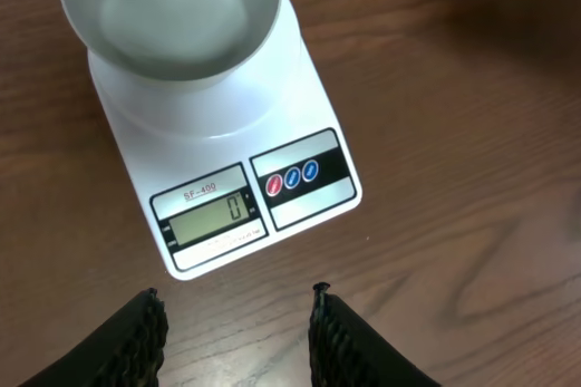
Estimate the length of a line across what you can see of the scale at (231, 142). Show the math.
Real span ≈ 15.0 cm
Edges: (114, 137), (310, 60)
Span in pixels = √((310 - 114)² + (137 - 60)²) = 211 px
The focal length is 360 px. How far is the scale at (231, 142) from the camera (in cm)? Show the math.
Distance from the camera = focal length × real span / span in pixels = 360 × 15.0 / 211 = 25.6 cm
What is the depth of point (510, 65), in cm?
32.0
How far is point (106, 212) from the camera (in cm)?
25.5
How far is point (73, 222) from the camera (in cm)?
25.1
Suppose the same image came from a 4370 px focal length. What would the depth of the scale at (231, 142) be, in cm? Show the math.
Distance from the camera = focal length × real span / span in pixels = 4370 × 15.0 / 211 = 310.7 cm
